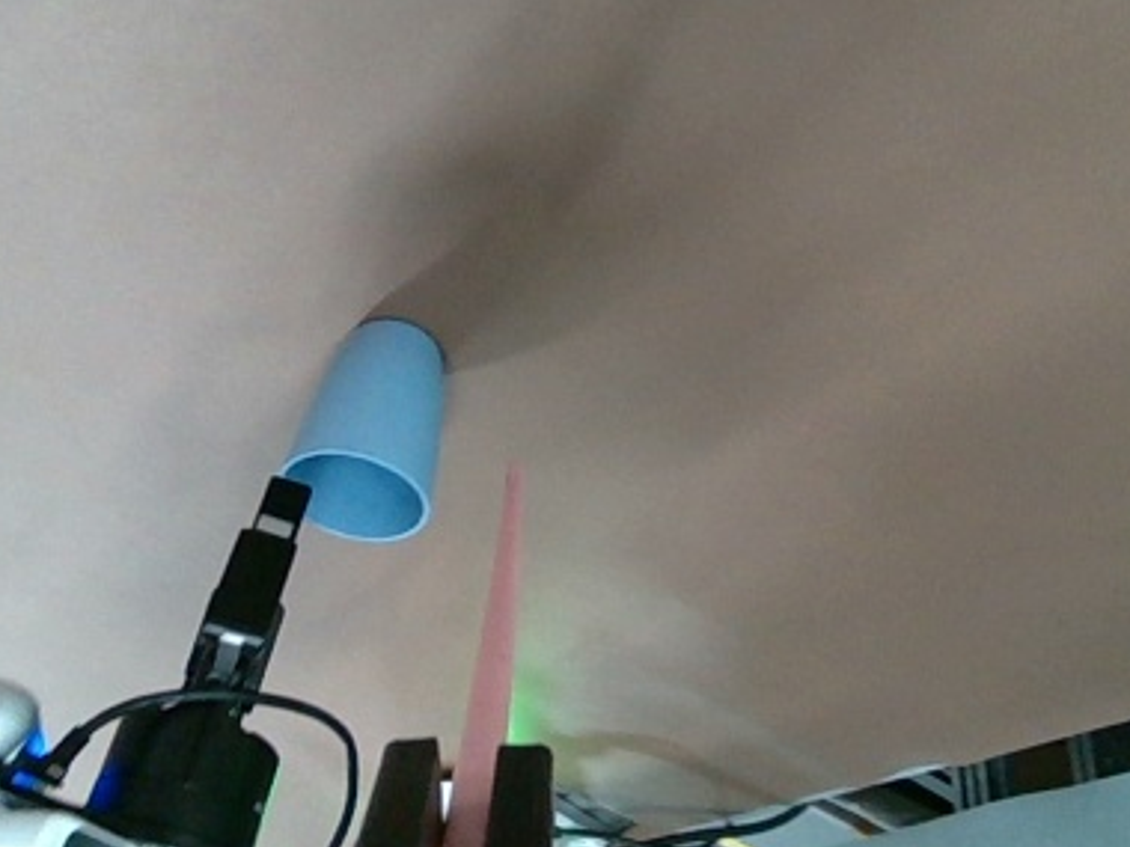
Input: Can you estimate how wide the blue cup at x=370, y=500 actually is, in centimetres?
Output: roughly 6.9 cm
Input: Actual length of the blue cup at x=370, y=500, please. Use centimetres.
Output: 11.4 cm or so.
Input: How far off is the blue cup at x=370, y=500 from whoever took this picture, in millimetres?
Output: Maybe 612 mm.
